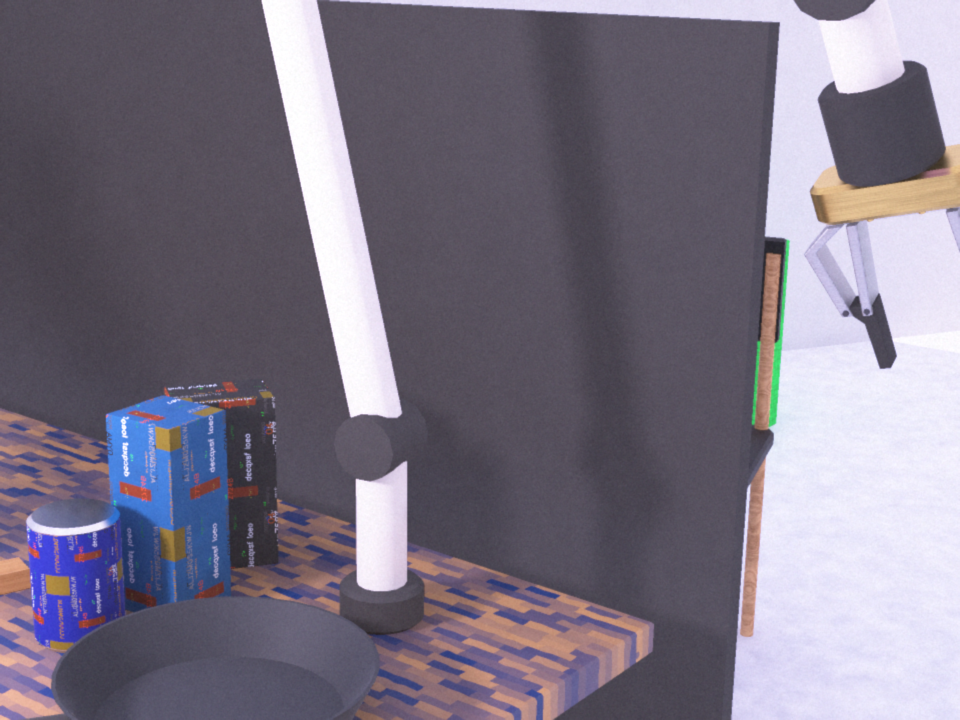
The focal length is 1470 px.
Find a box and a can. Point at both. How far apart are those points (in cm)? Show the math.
Box: pixel (170, 500), depth ≈ 122.0 cm
Can: pixel (74, 570), depth ≈ 118.0 cm
Offset in the image plane ≈ 8.6 cm
Depth offset = 122.0 − 118.0 = 4.0 cm
Distance = √(offset in the image plane² + depth offset²) = √(8.6² + 4.0²) = 9.5 cm
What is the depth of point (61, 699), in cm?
104.9
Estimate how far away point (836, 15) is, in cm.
88.8
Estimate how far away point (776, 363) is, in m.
4.410
